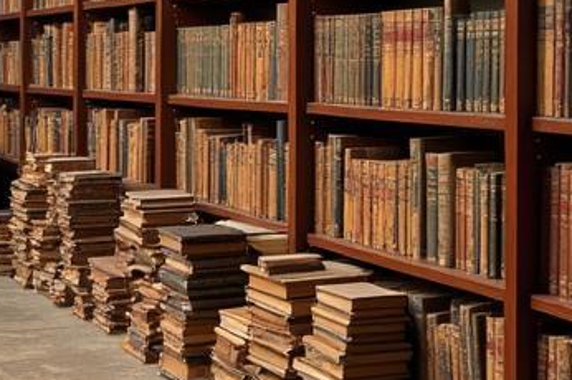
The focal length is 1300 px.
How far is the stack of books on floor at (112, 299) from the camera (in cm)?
485.9
